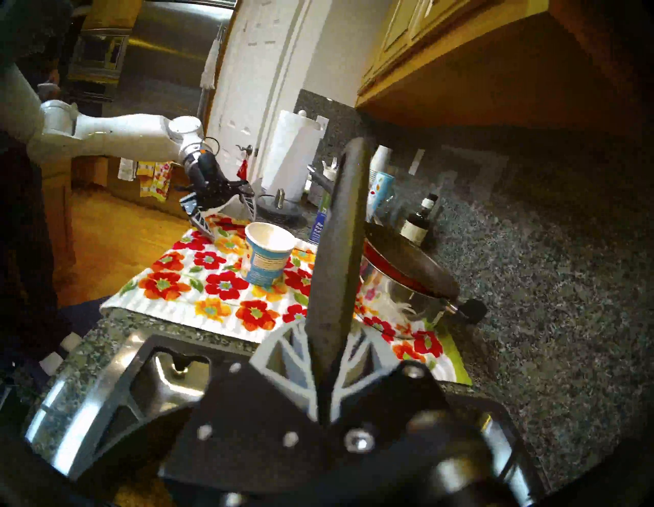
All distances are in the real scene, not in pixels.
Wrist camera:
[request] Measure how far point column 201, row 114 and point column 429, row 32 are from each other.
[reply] 214 centimetres
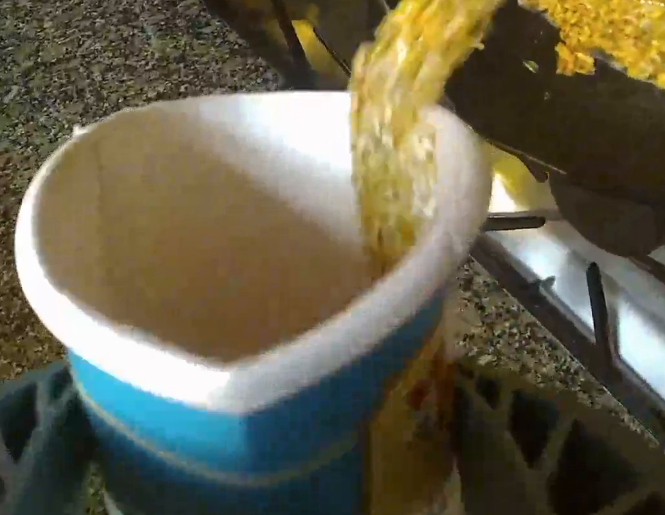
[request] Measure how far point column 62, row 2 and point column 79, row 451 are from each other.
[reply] 72 centimetres
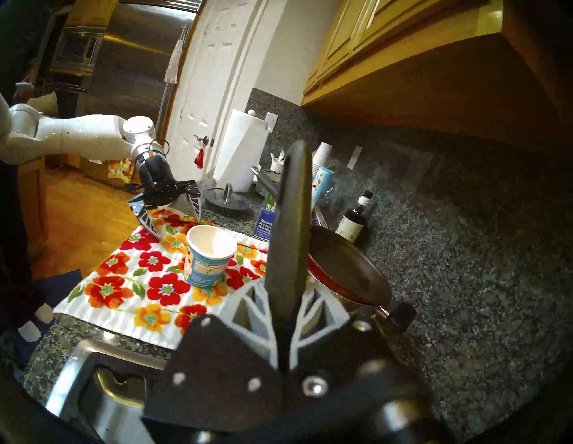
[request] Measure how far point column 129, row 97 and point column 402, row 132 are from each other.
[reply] 242 centimetres
